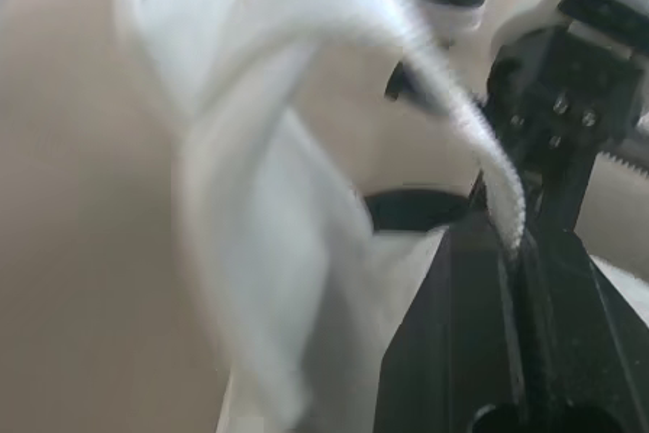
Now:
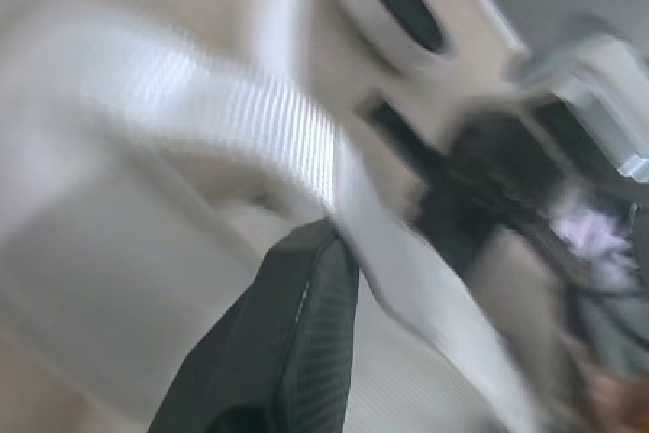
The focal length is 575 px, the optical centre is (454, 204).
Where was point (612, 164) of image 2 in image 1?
out of view
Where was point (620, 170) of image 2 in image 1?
out of view
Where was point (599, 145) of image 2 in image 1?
[637, 6]
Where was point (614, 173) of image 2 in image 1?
out of view
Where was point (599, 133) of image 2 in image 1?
out of view
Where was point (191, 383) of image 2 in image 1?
on the gripper
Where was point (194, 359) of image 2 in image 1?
on the gripper
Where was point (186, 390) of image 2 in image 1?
on the gripper
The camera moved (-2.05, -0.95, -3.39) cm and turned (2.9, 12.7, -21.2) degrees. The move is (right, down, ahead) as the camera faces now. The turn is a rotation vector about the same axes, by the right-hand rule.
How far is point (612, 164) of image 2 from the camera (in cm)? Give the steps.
In image 1: out of view, so can't triangulate
Estimated depth ≈ 19.6 cm
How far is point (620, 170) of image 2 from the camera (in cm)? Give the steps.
In image 1: out of view, so can't triangulate
Estimated depth ≈ 19.6 cm
